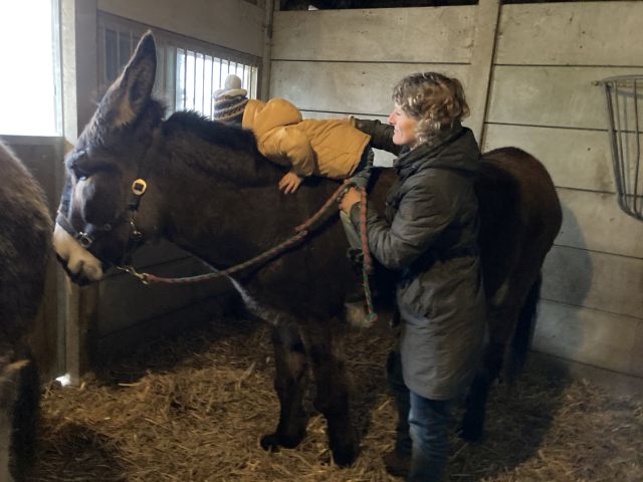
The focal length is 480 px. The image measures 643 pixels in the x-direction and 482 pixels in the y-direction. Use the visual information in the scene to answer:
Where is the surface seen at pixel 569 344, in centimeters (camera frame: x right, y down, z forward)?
(156, 65, 302)

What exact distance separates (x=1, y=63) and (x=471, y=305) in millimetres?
2225

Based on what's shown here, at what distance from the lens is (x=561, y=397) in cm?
285

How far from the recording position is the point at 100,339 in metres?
2.71

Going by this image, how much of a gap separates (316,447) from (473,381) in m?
0.86

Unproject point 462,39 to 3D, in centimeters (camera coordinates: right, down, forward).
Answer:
(87, -124, 296)

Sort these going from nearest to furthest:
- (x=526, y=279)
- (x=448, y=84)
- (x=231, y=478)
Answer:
(x=448, y=84) → (x=231, y=478) → (x=526, y=279)

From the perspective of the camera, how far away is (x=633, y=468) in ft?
7.39

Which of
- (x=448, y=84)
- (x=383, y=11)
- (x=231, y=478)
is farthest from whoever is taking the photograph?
(x=383, y=11)

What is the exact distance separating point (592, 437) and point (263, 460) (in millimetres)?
1696

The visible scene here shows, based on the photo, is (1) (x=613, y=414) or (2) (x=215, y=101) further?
(1) (x=613, y=414)

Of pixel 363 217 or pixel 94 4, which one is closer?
pixel 363 217

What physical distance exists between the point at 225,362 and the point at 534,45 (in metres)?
2.65

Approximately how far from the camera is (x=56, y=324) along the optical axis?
8.26ft

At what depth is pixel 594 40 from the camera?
104 inches

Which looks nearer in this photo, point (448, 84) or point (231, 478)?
point (448, 84)

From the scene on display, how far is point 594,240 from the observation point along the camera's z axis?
111 inches

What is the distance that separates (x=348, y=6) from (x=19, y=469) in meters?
3.52

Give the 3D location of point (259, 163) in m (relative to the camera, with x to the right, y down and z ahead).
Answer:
(-0.23, -0.30, 1.82)

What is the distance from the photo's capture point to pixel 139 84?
5.35ft

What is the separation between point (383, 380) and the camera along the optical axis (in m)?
2.92

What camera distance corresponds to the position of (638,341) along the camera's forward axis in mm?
2826

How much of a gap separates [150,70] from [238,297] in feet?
7.05
